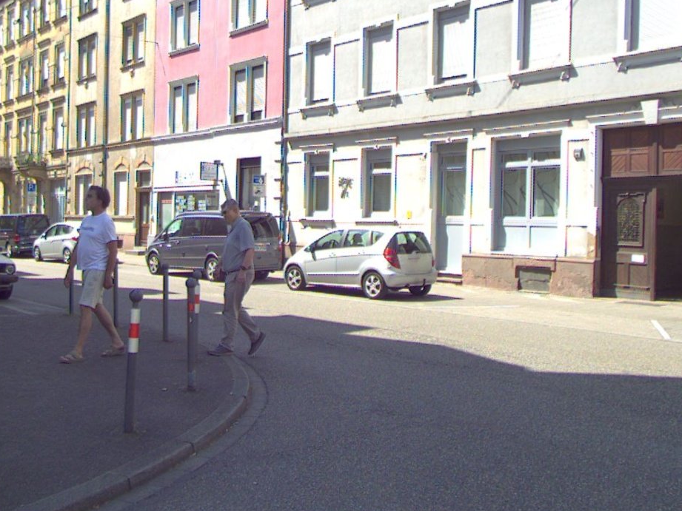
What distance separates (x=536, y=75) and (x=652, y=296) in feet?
18.7

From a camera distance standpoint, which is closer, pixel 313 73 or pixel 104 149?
pixel 313 73

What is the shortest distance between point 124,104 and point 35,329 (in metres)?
26.2

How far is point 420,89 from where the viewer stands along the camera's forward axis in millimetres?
20969

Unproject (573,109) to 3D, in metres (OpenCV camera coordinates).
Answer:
(5.35, -3.31, 17.89)

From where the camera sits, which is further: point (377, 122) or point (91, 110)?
point (91, 110)

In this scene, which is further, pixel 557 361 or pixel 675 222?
pixel 675 222

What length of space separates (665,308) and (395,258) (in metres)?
5.17

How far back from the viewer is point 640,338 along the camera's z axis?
10.9 metres

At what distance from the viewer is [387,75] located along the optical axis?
21.8m

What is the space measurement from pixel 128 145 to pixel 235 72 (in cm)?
844

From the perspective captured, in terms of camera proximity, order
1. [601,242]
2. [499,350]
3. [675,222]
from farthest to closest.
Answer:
1. [675,222]
2. [601,242]
3. [499,350]

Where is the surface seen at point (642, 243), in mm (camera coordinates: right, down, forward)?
(6535, -284, 17212)

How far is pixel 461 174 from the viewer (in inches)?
790

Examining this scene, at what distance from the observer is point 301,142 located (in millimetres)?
24430

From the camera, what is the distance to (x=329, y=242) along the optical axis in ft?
57.2

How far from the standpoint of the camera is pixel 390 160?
21.8m

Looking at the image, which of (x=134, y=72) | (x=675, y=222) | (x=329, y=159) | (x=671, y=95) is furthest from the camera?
(x=134, y=72)

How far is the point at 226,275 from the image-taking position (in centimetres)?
854

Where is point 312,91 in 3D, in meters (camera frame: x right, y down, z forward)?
(-0.97, -5.28, 24.33)

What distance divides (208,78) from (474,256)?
1390 cm

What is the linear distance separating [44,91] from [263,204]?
70.3 feet

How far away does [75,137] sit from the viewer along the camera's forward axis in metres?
36.7
